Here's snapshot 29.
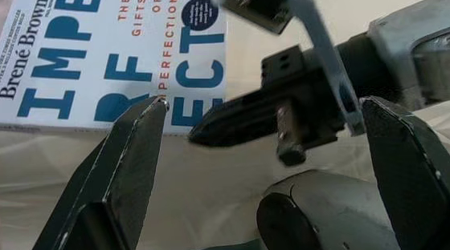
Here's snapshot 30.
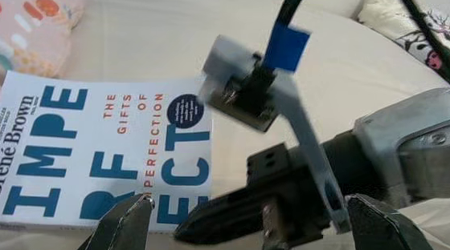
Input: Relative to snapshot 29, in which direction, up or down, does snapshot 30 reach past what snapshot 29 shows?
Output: Up
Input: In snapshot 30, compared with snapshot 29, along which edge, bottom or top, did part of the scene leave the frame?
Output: Bottom
